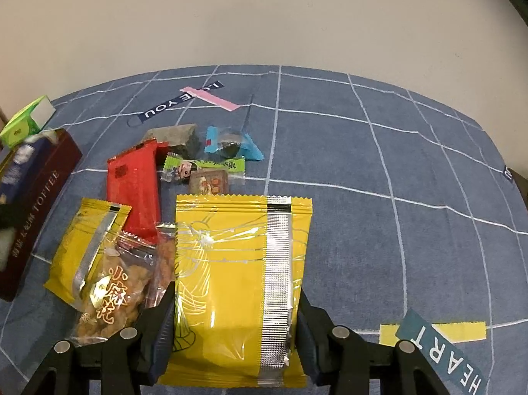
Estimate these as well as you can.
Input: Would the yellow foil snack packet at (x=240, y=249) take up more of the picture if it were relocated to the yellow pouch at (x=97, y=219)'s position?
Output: no
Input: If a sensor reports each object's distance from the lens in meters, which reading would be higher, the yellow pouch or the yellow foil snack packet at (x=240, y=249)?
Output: the yellow pouch
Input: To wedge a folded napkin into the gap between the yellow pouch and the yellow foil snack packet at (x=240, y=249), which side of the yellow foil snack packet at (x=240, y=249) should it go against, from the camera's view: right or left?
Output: left
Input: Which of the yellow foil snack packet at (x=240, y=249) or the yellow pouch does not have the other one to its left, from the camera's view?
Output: the yellow pouch
